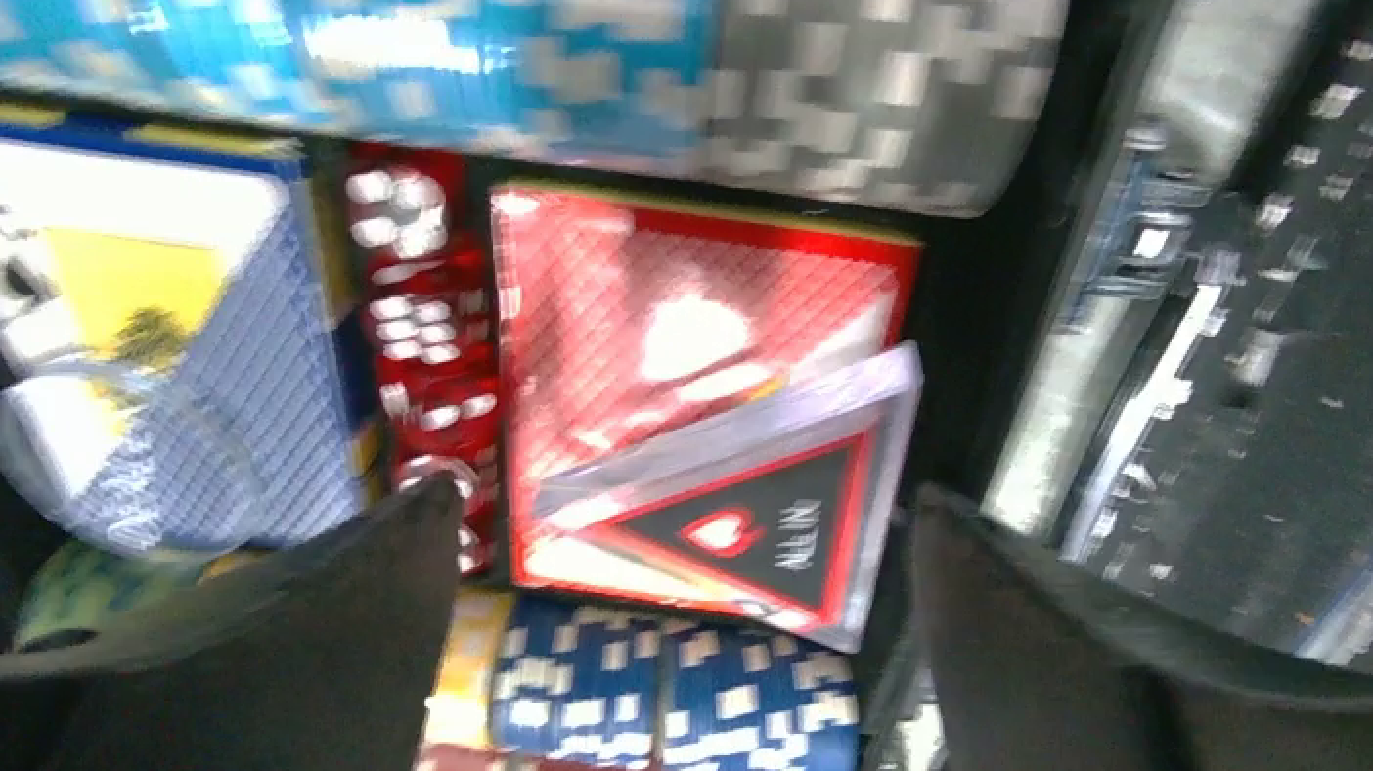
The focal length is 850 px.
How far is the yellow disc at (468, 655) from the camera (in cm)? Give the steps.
True span: about 3.5 cm
Edges: (454, 745), (480, 589)
Apparent span = sqrt((480 - 454)^2 + (745 - 589)^2) = 158 px
Distance from the camera = focal length * true span / apparent span = 850 * 3.5 / 158 = 18.8 cm
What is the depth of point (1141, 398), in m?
0.170
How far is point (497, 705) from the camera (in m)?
0.180
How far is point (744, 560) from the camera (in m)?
0.160
